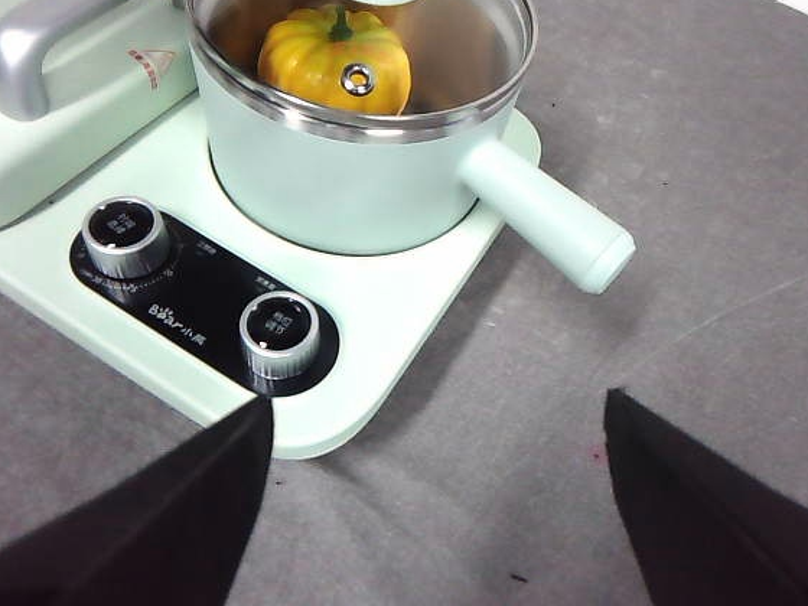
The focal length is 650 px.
so is the lid at pixel (292, 44) more than 50 cm from the fingertips in a straight line or what?
=> no
Comparing the knob at pixel (126, 234) with the yellow pumpkin at pixel (331, 56), which one lies farther from the fingertips of the gripper?
=> yellow pumpkin
